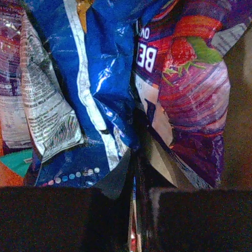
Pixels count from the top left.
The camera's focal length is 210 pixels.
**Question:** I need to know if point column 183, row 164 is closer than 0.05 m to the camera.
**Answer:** No.

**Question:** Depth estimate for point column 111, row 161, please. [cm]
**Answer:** 20.2 cm.

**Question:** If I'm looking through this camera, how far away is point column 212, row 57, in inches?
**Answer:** 3.0 in.

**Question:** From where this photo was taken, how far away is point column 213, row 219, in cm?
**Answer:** 3.0 cm.

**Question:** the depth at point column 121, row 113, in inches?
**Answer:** 5.9 in.

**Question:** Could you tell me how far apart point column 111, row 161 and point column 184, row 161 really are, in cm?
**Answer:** 10.9 cm.

